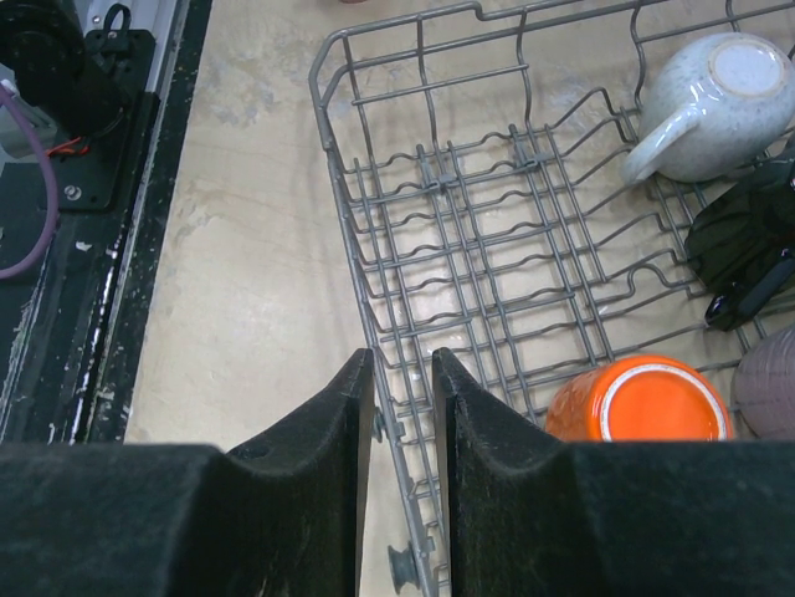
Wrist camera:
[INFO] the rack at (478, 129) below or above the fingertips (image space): Above.
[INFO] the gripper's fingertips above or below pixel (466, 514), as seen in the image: Above.
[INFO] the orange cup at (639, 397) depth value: 27.5 centimeters.
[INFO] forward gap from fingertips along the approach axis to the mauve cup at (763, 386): 7.5 centimeters.
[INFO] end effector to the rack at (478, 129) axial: 31.6 centimeters.
